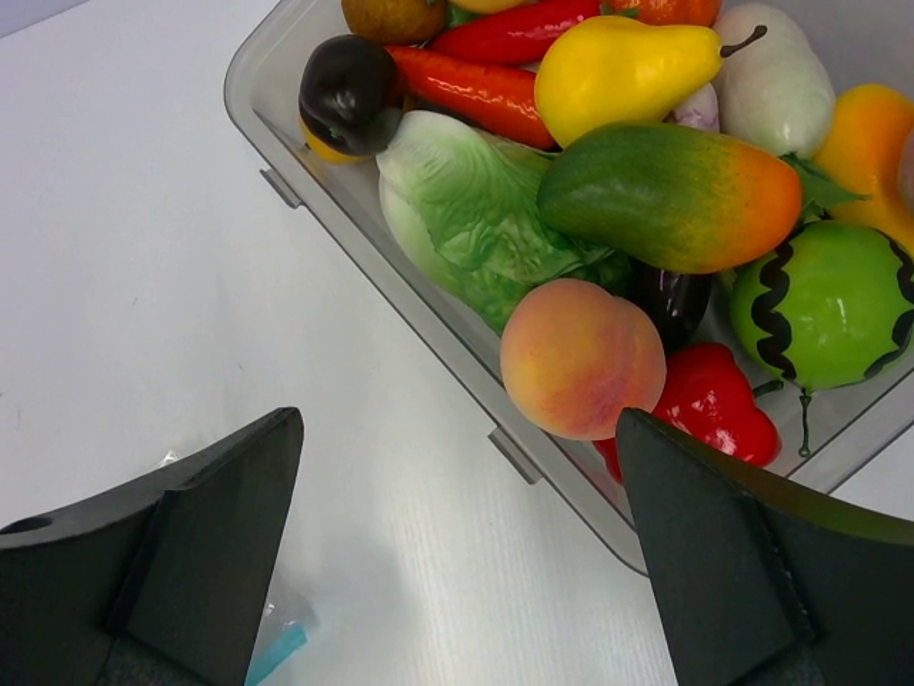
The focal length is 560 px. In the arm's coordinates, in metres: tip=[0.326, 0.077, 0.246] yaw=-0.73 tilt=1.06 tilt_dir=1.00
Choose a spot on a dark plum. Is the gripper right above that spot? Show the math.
Dark plum: pixel (347, 93)
Going straight down, the gripper lands at: (538, 431)
Offset right in the image ≈ -0.096 m
Offset up in the image ≈ 0.190 m
Image right, in the arm's axes = (cos(yaw), sin(yaw)) = (cos(-0.73), sin(-0.73)) = (0.745, -0.667)
Image up, in the arm's axes = (-sin(yaw), cos(yaw)) = (0.667, 0.745)
Move = offset right * image right + offset up * image up = -0.096 * (0.745, -0.667) + 0.190 * (0.667, 0.745) = (0.055, 0.206) m
Target = tip + move = (0.326, 0.077) + (0.055, 0.206) = (0.381, 0.283) m
Distance to move = sqrt(0.055^2 + 0.206^2) = 0.213 m
Lined up (within 0.02 m)? 0.213 >= 0.02, so no
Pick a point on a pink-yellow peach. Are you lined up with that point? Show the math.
Pink-yellow peach: pixel (581, 358)
Going straight down, the gripper lands at: (538, 431)
Offset right in the image ≈ 0.027 m
Offset up in the image ≈ 0.031 m
Image right, in the arm's axes = (cos(yaw), sin(yaw)) = (cos(-0.73), sin(-0.73)) = (0.745, -0.667)
Image up, in the arm's axes = (-sin(yaw), cos(yaw)) = (0.667, 0.745)
Move = offset right * image right + offset up * image up = 0.027 * (0.745, -0.667) + 0.031 * (0.667, 0.745) = (0.041, 0.005) m
Target = tip + move = (0.326, 0.077) + (0.041, 0.005) = (0.367, 0.082) m
Distance to move = sqrt(0.041^2 + 0.005^2) = 0.041 m
Lined up (within 0.02 m)? 0.041 >= 0.02, so no
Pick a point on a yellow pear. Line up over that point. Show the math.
Yellow pear: pixel (621, 72)
Going straight down, the gripper lands at: (538, 431)
Offset right in the image ≈ 0.052 m
Offset up in the image ≈ 0.177 m
Image right, in the arm's axes = (cos(yaw), sin(yaw)) = (cos(-0.73), sin(-0.73)) = (0.745, -0.667)
Image up, in the arm's axes = (-sin(yaw), cos(yaw)) = (0.667, 0.745)
Move = offset right * image right + offset up * image up = 0.052 * (0.745, -0.667) + 0.177 * (0.667, 0.745) = (0.157, 0.097) m
Target = tip + move = (0.326, 0.077) + (0.157, 0.097) = (0.483, 0.174) m
Distance to move = sqrt(0.157^2 + 0.097^2) = 0.185 m
Lined up before moving (within 0.02 m)? 0.185 >= 0.02, so no
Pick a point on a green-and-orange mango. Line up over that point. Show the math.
Green-and-orange mango: pixel (671, 193)
Going straight down, the gripper lands at: (538, 431)
Offset right in the image ≈ 0.070 m
Offset up in the image ≈ 0.102 m
Image right, in the arm's axes = (cos(yaw), sin(yaw)) = (cos(-0.73), sin(-0.73)) = (0.745, -0.667)
Image up, in the arm's axes = (-sin(yaw), cos(yaw)) = (0.667, 0.745)
Move = offset right * image right + offset up * image up = 0.070 * (0.745, -0.667) + 0.102 * (0.667, 0.745) = (0.120, 0.029) m
Target = tip + move = (0.326, 0.077) + (0.120, 0.029) = (0.446, 0.106) m
Distance to move = sqrt(0.120^2 + 0.029^2) = 0.123 m
Lined up before moving (within 0.02 m)? 0.123 >= 0.02, so no
